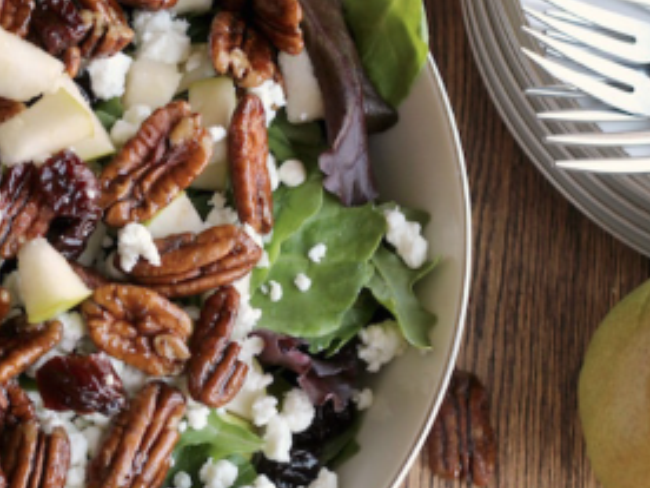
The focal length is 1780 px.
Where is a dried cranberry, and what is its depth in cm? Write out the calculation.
Position in the image: (81, 385)
Opposite edges: (38, 376), (125, 394)
Apparent size = √((125 - 38)² + (394 - 376)²) = 89 px
Actual size ≈ 2.0 cm
Depth = focal length · actual size / apparent size = 1780 · 2.0 / 89 = 40.0 cm
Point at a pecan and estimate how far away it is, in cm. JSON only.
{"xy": [137, 453], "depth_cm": 40.9}
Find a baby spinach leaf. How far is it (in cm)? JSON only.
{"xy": [389, 31], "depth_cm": 43.7}
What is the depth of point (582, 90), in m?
0.445
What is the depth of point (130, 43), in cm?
43.3
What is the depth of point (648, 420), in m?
0.440
